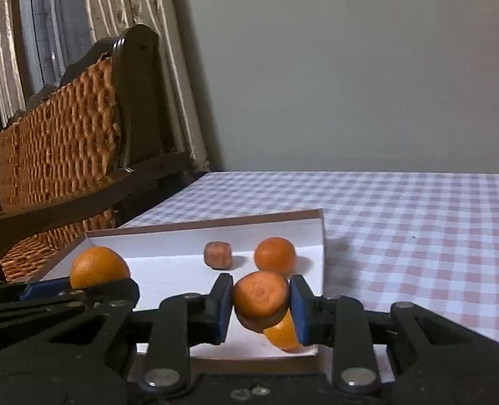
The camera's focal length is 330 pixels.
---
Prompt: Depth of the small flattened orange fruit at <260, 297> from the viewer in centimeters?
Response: 12.8 cm

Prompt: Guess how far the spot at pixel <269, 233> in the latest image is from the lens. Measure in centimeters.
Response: 37.1 cm

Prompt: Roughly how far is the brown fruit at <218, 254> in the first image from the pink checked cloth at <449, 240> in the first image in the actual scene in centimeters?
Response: 25.1 cm

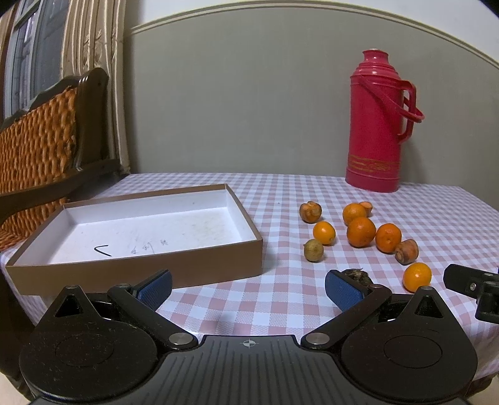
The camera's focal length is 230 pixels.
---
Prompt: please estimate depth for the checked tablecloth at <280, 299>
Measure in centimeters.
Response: 21.4 cm

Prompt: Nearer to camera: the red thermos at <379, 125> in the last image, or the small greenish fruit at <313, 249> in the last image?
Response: the small greenish fruit

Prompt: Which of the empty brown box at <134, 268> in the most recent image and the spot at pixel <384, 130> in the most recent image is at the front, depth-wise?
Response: the empty brown box at <134, 268> in the most recent image

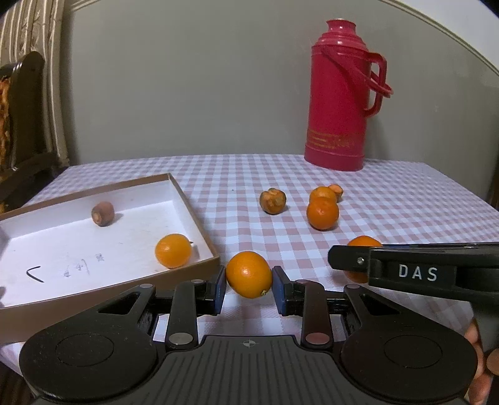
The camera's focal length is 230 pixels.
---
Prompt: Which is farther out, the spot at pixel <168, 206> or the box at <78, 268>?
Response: the spot at pixel <168, 206>

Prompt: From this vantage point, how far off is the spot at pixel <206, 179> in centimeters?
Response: 42.8 cm

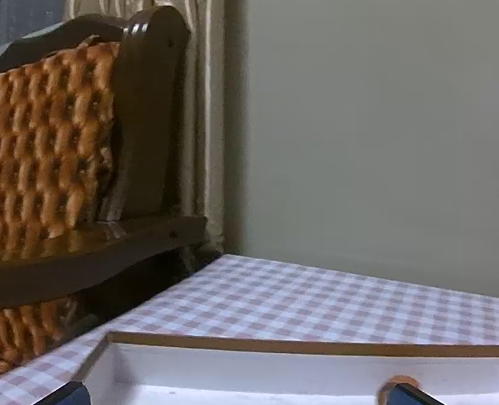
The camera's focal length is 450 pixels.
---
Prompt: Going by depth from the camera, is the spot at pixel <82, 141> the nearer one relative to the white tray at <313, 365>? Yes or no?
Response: no

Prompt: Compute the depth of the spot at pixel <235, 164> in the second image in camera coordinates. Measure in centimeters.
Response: 69.9 cm

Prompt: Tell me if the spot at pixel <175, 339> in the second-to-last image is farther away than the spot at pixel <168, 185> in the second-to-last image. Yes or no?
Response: no

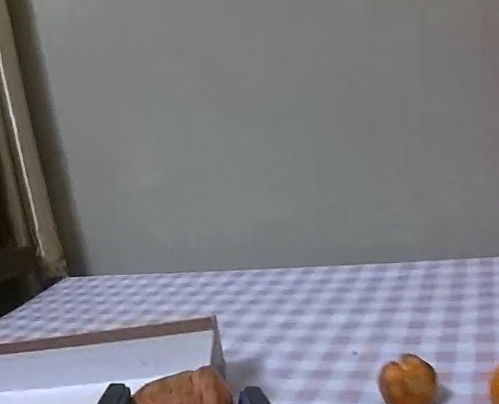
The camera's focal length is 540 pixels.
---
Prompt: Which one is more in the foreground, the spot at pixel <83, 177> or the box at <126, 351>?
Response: the box at <126, 351>

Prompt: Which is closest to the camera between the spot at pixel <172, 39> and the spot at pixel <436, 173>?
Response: the spot at pixel <436, 173>

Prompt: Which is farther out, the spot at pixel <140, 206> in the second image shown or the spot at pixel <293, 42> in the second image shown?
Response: the spot at pixel <293, 42> in the second image shown

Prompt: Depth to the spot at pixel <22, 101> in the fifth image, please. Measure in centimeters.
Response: 79.7 cm

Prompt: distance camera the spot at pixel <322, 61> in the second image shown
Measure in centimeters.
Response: 53.4 cm

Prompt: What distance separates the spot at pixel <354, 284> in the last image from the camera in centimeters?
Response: 55.8 cm

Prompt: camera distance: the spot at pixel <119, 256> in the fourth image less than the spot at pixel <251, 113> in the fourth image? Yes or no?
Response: yes

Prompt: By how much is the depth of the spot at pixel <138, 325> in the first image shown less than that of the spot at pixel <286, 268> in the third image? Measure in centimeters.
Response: 13.8 cm

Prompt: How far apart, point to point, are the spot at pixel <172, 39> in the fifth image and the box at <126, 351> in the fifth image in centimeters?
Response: 45.6 cm

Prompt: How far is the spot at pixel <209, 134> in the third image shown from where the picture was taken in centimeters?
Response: 58.4 cm

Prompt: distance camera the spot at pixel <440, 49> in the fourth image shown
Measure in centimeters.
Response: 57.8 cm

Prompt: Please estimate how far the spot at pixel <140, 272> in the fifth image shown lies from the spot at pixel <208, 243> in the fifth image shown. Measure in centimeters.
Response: 13.3 cm

